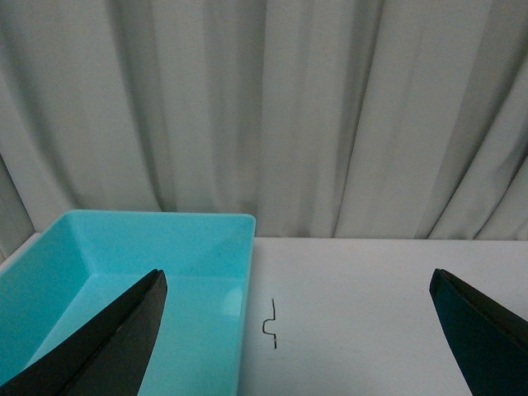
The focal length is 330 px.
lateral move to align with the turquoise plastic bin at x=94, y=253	237 millimeters left
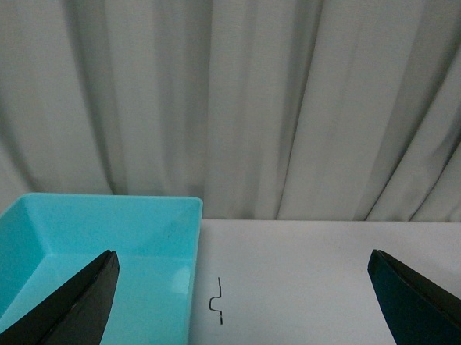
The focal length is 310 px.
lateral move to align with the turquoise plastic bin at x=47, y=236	242 millimeters left
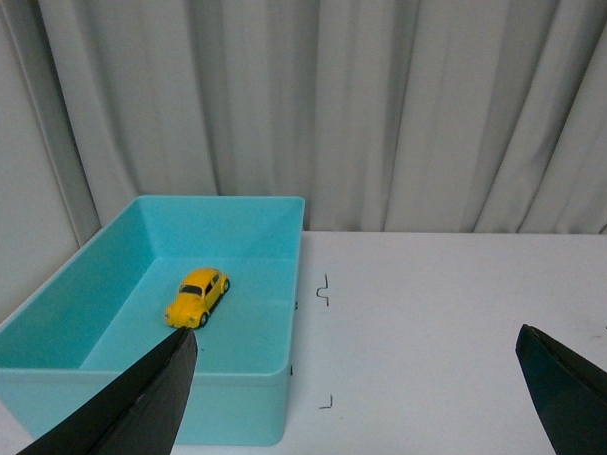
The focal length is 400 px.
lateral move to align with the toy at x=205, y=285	136 millimeters left
